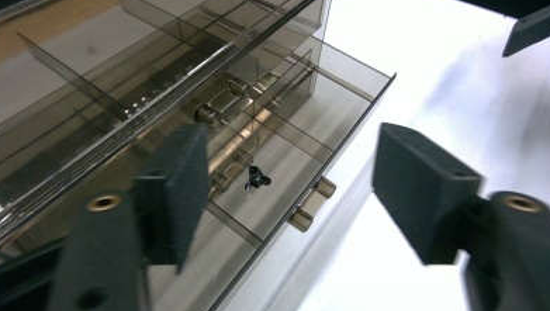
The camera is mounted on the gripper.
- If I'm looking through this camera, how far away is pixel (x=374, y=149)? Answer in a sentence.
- Pixel (x=374, y=149) sits 25.8 cm from the camera.
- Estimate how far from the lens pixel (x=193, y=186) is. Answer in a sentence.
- Pixel (x=193, y=186) sits 8.8 cm from the camera.
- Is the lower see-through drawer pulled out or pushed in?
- The lower drawer is pulled out.
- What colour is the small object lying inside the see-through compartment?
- The small object is black.
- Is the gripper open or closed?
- It is open.
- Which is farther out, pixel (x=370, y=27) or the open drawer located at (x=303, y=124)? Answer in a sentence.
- In terms of distance to the camera, between pixel (x=370, y=27) and the open drawer located at (x=303, y=124) the larger belongs to pixel (x=370, y=27).
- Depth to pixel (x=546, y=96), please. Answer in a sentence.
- From the viewpoint of this photo, pixel (x=546, y=96) is 30.1 cm away.
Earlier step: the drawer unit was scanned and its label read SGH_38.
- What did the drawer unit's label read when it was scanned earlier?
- The label read SGH_38.
